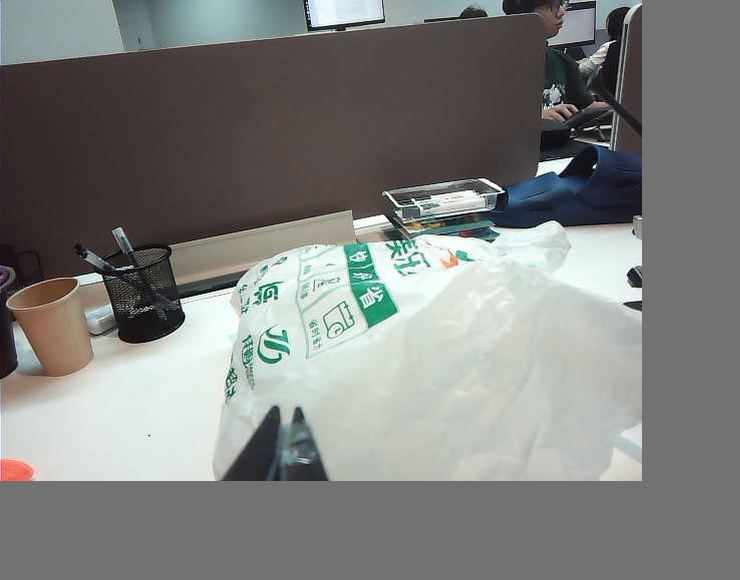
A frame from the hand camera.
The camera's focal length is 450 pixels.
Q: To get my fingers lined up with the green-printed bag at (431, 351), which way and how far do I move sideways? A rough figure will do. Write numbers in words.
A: Right sixty-nine millimetres
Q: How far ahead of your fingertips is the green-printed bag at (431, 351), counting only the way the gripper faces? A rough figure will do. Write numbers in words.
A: One hundred forty-two millimetres
